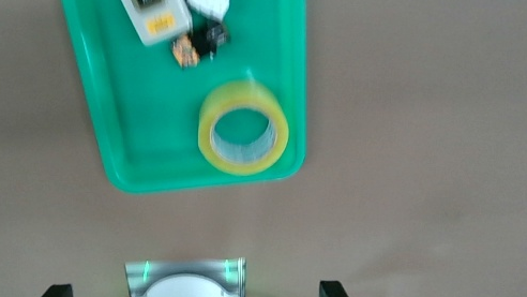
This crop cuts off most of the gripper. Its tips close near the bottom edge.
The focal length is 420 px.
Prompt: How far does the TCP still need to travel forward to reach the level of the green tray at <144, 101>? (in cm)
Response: ~37cm.

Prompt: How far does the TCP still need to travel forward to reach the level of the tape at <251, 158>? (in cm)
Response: ~38cm.

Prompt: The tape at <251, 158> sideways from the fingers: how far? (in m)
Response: Right 0.04m.

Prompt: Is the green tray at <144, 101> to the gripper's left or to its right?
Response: Left.

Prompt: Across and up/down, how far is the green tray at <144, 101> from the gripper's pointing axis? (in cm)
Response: Left 9cm; up 7cm.

